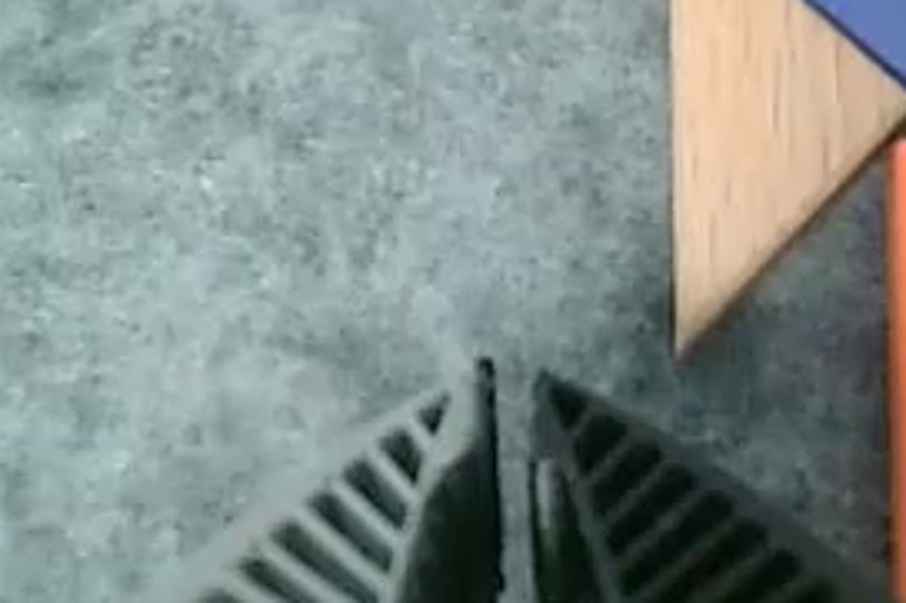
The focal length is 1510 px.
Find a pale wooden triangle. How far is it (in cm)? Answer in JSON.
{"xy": [781, 104], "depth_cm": 13.5}
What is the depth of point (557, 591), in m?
0.116
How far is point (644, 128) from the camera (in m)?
0.146
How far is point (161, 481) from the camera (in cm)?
13.8
